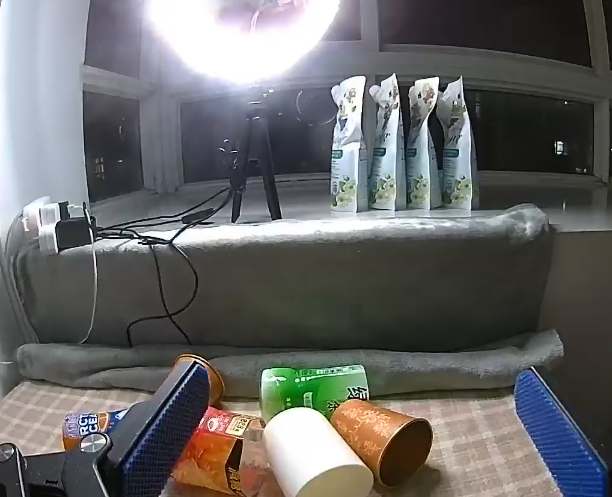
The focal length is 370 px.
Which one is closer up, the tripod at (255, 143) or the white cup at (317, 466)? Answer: The white cup.
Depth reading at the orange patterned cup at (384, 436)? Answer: Roughly 28.3 cm.
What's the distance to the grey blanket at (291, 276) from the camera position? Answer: Roughly 45.4 cm.
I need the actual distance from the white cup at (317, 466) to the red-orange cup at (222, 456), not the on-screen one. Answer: Roughly 8.3 cm.
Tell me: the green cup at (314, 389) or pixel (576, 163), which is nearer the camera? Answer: The green cup at (314, 389).
